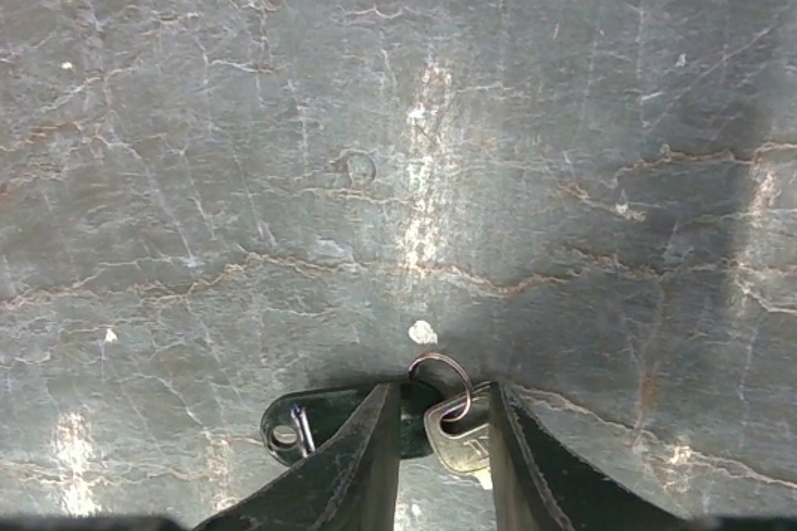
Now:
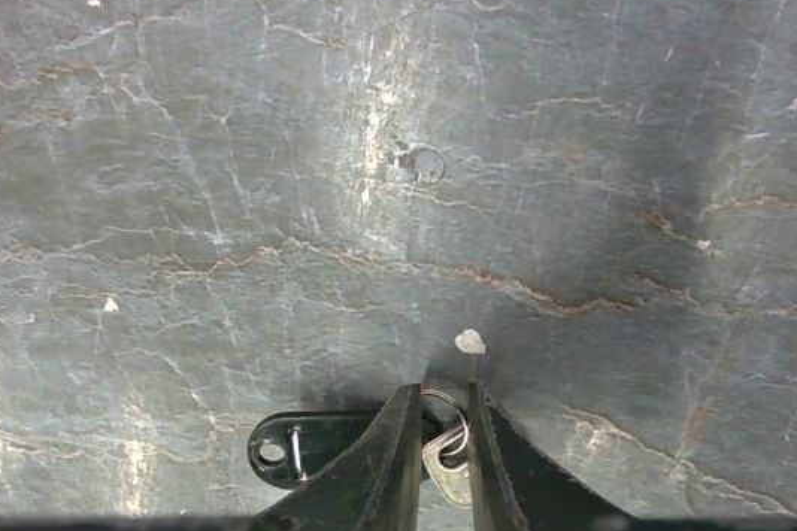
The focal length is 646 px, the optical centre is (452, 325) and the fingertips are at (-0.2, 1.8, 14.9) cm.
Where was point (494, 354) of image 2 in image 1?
[446, 342]
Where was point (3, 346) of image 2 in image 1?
[28, 385]
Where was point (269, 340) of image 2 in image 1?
[247, 352]
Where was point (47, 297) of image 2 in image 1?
[58, 335]
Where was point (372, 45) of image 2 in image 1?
[296, 66]
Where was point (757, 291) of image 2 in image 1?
[682, 248]
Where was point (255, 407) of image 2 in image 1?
[243, 419]
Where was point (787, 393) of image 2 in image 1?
[731, 349]
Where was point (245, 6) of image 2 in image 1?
[187, 49]
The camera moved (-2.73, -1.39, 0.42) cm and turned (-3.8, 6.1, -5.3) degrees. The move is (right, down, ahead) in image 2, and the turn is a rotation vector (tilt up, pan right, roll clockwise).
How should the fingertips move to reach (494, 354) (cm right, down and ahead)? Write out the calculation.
Same point in image 1: (446, 342)
Lens distortion: small
With the camera's turn undone = (446, 342) rotated by (3.8, -6.1, 5.3) degrees = (377, 295)
Parallax in x = 377 - 494 = -117 px
Pixels from centre = 377 - 452 = -75 px
Depth = (focal length * move right - pixels from centre * move ahead) / parallax = (646 * (-2.73) - (-75) * 0.42) / (-117) = (-1763.58 - (-31.5)) / (-117) = -1732.08 / (-117) = 14.8 cm
Right of the camera = (x - centre x) * depth / focal length = (494 - 452) * 14.8 / 646 = 1.0 cm
Down from the camera = (y - centre y) * depth / focal length = (354 - 325) * 14.8 / 646 = 0.7 cm
Offset = (right, down, depth) - fingertips = (1.0, 0.7, 14.8) - (-0.2, 1.8, 14.9) = (1.2, -1.1, -0.1) cm
Is that point where the fingertips would close? maybe
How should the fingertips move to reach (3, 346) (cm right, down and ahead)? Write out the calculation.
Same point in image 1: (28, 385)
Lens distortion: small
With the camera's turn undone = (28, 385) rotated by (3.8, -6.1, 5.3) degrees = (-79, 299)
Parallax in x = -79 - 3 = -82 px
Pixels from centre = -79 - 452 = -531 px
Depth = (focal length * move right - pixels from centre * move ahead) / parallax = (646 * (-2.73) - (-531) * 0.42) / (-82) = (-1763.58 - (-223.02)) / (-82) = -1540.56 / (-82) = 18.8 cm
Right of the camera = (x - centre x) * depth / focal length = (3 - 452) * 18.8 / 646 = -13.1 cm
Down from the camera = (y - centre y) * depth / focal length = (346 - 325) * 18.8 / 646 = 0.6 cm
Offset = (right, down, depth) - fingertips = (-13.1, 0.6, 18.8) - (-0.2, 1.8, 14.9) = (-12.9, -1.2, 3.9) cm
Is that point where the fingertips would close? no
